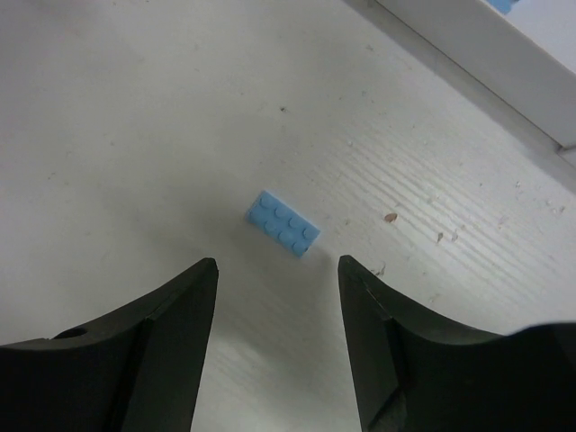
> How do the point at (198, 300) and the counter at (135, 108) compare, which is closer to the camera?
The point at (198, 300) sits closer.
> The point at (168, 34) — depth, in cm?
The camera is 16.2 centimetres from the point at (168, 34).
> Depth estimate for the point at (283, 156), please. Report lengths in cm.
Its depth is about 16.3 centimetres.
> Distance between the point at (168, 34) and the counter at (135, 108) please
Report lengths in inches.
1.5 inches
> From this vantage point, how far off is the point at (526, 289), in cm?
Approximately 16.2 centimetres.
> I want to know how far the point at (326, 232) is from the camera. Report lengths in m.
That's 0.164 metres.
